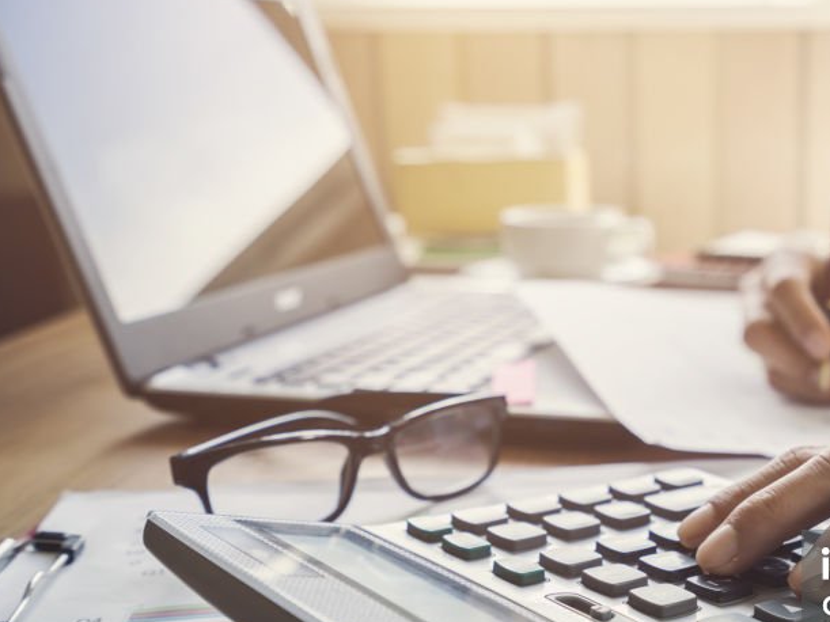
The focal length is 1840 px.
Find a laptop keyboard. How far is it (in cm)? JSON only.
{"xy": [421, 348], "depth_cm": 73.8}
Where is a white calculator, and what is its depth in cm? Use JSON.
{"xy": [529, 614], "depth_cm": 45.9}
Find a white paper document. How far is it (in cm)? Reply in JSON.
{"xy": [717, 374], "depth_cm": 72.4}
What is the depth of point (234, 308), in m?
0.729
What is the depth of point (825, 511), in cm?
50.1
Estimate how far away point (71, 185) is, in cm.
65.6
